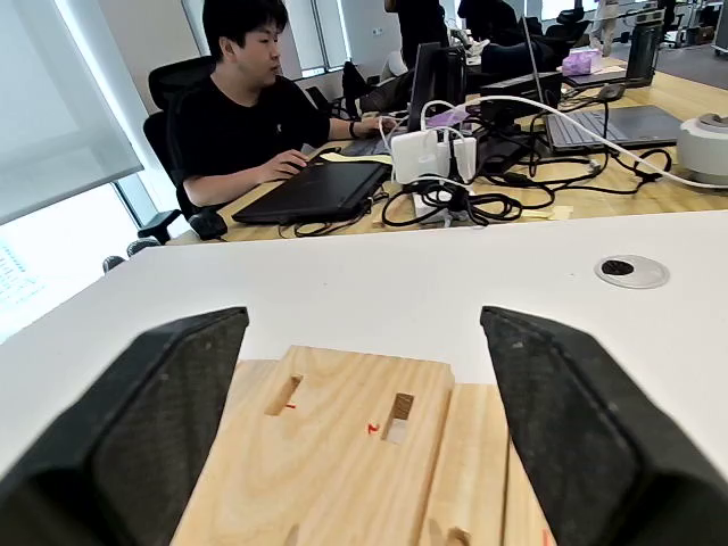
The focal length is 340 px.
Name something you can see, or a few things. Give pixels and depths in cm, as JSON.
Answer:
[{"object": "seat board", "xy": [330, 455], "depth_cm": 20.5}]

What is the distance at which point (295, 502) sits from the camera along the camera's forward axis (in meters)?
0.186

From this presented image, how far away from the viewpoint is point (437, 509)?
0.558ft

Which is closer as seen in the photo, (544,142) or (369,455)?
(369,455)

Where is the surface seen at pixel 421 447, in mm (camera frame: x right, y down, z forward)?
(33, 89, 199)

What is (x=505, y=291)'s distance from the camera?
339mm

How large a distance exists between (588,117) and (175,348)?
3.373ft

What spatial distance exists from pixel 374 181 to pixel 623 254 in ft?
1.524

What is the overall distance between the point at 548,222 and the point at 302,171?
2.121 ft

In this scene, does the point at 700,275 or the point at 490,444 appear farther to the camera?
the point at 700,275

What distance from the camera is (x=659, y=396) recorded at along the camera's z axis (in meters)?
0.219

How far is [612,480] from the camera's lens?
0.173 feet

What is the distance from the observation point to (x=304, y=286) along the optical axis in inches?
16.71

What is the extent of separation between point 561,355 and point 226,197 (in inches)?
42.22

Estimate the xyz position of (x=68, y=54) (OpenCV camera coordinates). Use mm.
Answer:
(-1188, -967, 1370)

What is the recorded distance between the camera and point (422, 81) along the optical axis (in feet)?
2.941

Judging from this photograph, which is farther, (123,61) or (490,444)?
(123,61)

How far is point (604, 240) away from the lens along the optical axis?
378 mm
